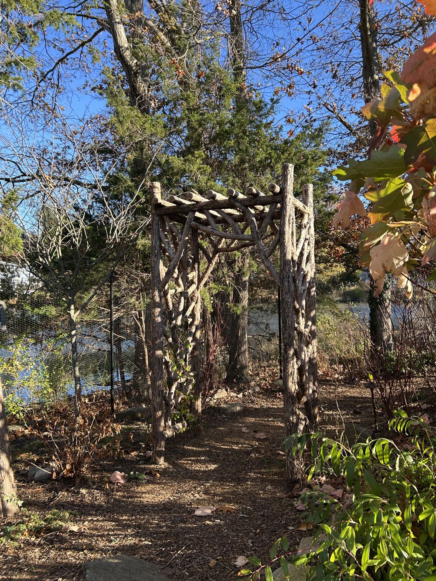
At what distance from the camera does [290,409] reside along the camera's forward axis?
3.88 m

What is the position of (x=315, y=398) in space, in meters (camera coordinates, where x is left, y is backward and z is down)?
(-1.12, -4.62, 1.23)

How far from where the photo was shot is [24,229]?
15.0 ft

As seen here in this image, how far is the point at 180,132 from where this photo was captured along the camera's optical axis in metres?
7.14

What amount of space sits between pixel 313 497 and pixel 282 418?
4667 mm

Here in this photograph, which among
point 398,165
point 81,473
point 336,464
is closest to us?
point 398,165

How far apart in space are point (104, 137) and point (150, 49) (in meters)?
1.88

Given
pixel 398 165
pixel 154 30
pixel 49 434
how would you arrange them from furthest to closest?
pixel 154 30 > pixel 49 434 > pixel 398 165

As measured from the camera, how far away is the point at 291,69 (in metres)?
8.37

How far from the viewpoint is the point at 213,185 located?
6.80 meters

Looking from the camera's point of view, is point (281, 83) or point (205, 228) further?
point (281, 83)

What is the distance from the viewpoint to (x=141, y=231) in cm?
662

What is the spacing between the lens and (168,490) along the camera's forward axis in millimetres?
3887

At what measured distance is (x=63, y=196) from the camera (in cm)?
482

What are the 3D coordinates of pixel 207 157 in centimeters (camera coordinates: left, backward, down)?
(19, -735, -242)

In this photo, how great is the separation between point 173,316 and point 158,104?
466 centimetres

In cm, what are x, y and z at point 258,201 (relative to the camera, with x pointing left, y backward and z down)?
(-42, -421, -93)

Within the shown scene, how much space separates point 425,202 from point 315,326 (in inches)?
173

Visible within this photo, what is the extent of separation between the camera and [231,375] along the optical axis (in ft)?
27.1

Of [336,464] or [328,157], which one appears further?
[328,157]

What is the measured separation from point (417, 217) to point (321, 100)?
27.1 ft

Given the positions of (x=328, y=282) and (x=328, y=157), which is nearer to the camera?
(x=328, y=157)

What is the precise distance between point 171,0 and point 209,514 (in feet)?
31.5
